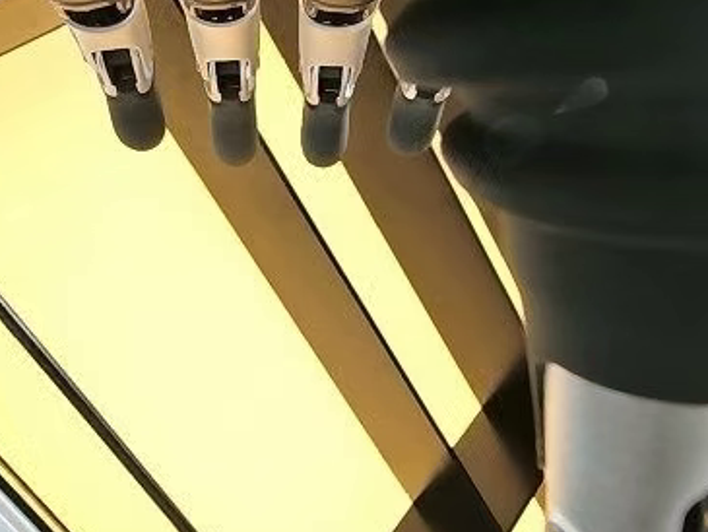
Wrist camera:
Looking at the spot at x=220, y=111 and the spot at x=666, y=414, the camera sits closer to the spot at x=666, y=414.
Looking at the spot at x=483, y=169 and the spot at x=458, y=344, the camera sits closer to the spot at x=483, y=169.
Looking at the spot at x=633, y=101 and the spot at x=588, y=505, the camera sits closer to the spot at x=633, y=101.
The estimated depth of the spot at x=163, y=311 from the camera is 586mm.
Taking depth into account, the spot at x=458, y=344 and the spot at x=633, y=101 are 811mm apart.
The distance from the spot at x=220, y=111 to the spot at x=483, y=169 is 123mm.
The 3D distance between the spot at x=588, y=505 and the spot at x=666, y=414 comes to 19mm.
